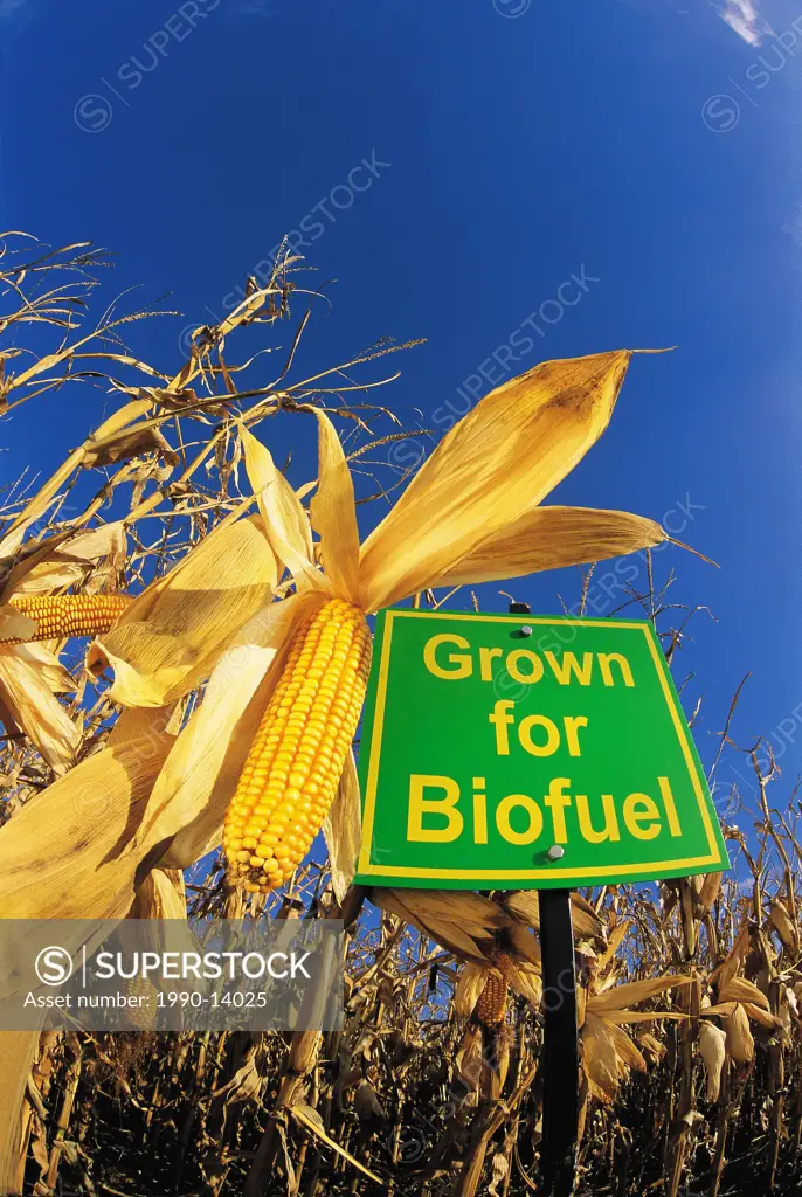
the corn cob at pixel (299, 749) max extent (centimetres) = 17.2
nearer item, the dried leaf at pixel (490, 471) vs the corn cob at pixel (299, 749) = corn cob
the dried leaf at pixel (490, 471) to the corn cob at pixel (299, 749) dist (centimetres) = 22.9
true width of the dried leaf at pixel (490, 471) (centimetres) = 7.6
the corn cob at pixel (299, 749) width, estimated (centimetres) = 5.2
